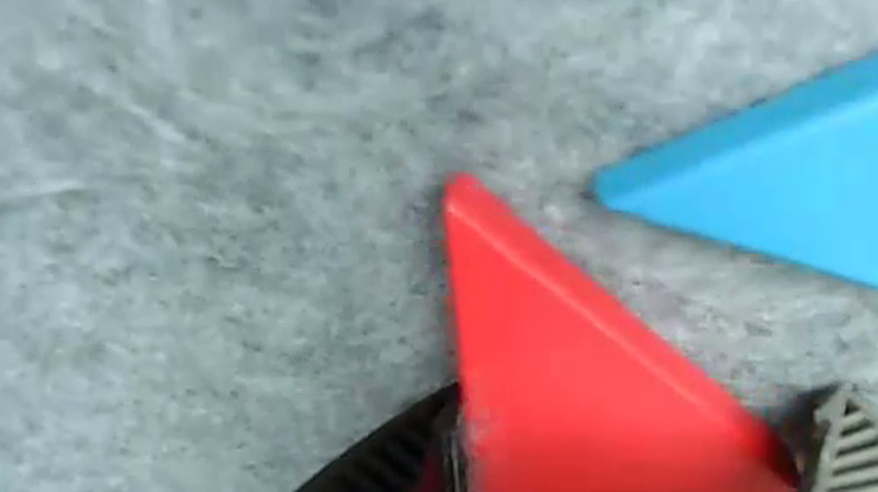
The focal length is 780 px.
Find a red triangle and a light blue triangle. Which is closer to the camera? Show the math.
Red triangle: at (585, 401), depth ≈ 10.5 cm
Light blue triangle: at (818, 192), depth ≈ 8.3 cm
Compare the depths: 8.3 < 10.5
Closer: light blue triangle
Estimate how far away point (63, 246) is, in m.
0.10
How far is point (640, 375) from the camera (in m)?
0.10
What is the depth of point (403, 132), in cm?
9.1
